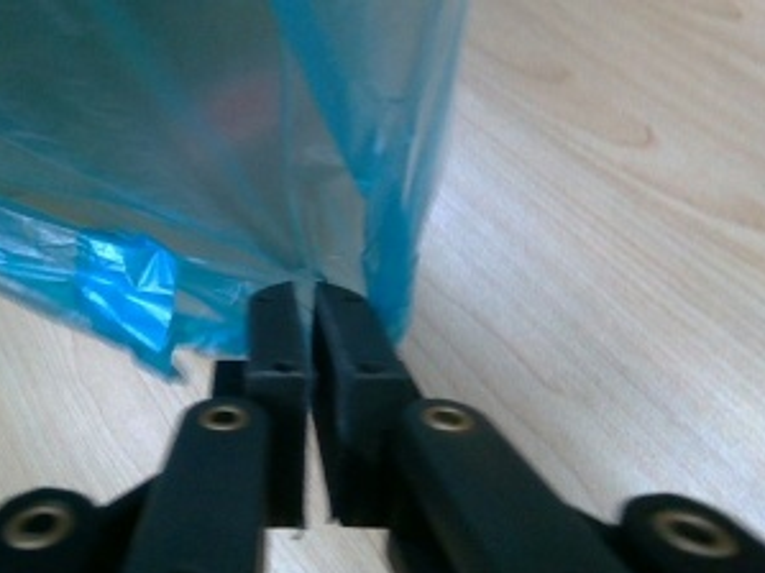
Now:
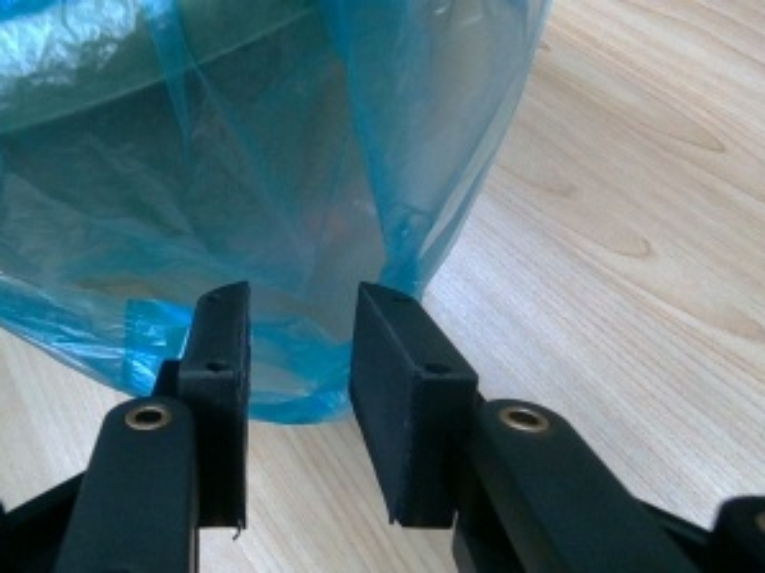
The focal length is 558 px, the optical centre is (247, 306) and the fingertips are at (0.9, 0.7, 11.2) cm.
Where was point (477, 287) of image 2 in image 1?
[459, 191]
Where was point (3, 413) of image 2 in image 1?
out of view
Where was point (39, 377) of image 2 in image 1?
out of view
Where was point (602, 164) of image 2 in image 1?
[600, 43]
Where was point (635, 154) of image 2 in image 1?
[638, 28]
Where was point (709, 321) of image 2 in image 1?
[715, 211]
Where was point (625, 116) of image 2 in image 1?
out of view
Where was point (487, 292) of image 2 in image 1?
[470, 196]
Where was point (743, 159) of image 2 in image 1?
[760, 25]
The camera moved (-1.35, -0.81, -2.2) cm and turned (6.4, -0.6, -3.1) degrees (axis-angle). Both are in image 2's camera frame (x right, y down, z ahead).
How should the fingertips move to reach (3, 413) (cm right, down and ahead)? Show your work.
In image 1: out of view, so can't triangulate
Depth ~ 27.3 cm
Right of the camera = (x - centre x) * depth / focal length = (3 - 247) * 27.3 / 558 = -11.9 cm
Down from the camera = (y - centre y) * depth / focal length = (413 - 306) * 27.3 / 558 = 5.2 cm
Offset = (right, down, depth) - fingertips = (-11.9, 5.2, 27.3) - (0.9, 0.7, 11.2) = (-12.8, 4.5, 16.1) cm
Between the fingers? no
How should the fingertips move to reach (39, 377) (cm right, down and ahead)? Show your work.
In image 1: out of view, so can't triangulate
Depth ~ 27.8 cm
Right of the camera = (x - centre x) * depth / focal length = (39 - 247) * 27.8 / 558 = -10.4 cm
Down from the camera = (y - centre y) * depth / focal length = (377 - 306) * 27.8 / 558 = 3.5 cm
Offset = (right, down, depth) - fingertips = (-10.4, 3.5, 27.8) - (0.9, 0.7, 11.2) = (-11.3, 2.8, 16.6) cm
Between the fingers? no
